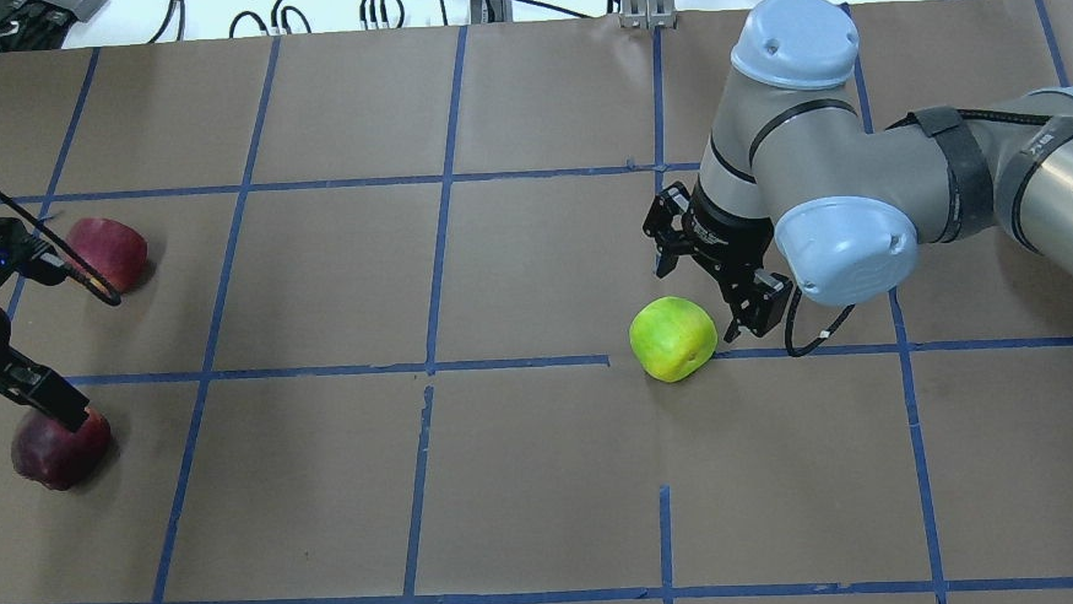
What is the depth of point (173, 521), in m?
0.840
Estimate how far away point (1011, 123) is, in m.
0.511
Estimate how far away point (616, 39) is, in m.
1.059
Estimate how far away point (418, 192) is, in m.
0.989
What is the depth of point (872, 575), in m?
0.781
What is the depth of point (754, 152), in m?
0.555
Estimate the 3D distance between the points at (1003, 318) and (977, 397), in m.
0.092
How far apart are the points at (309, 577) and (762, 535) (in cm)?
42.7
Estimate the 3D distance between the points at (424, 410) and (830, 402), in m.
0.410
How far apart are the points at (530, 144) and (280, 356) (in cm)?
36.9
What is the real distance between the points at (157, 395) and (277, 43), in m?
0.490
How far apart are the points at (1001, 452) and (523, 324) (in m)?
0.496
